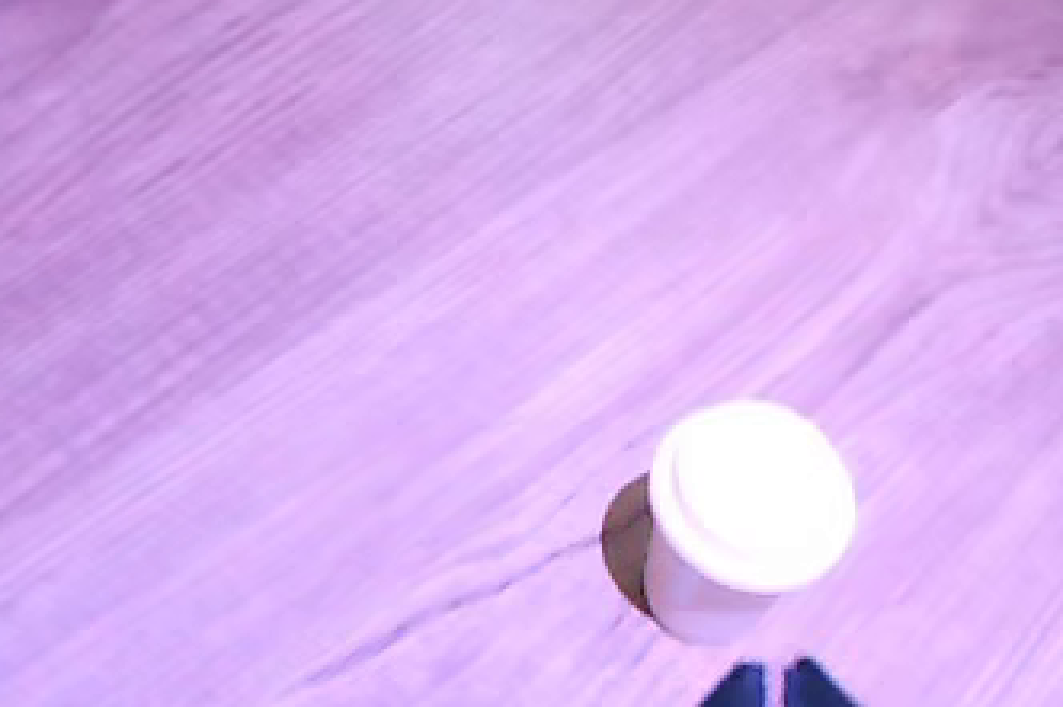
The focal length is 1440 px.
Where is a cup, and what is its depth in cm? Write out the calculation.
Location: (750, 487)
Opposite edges: (744, 631), (759, 401)
Apparent size = sqrt((759 - 744)^2 + (631 - 401)^2) = 230 px
True size: about 4.3 cm
Distance from the camera = focal length * true size / apparent size = 1440 * 4.3 / 230 = 26.9 cm
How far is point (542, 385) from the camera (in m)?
0.30
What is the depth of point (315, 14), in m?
0.35
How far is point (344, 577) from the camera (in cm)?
26.7
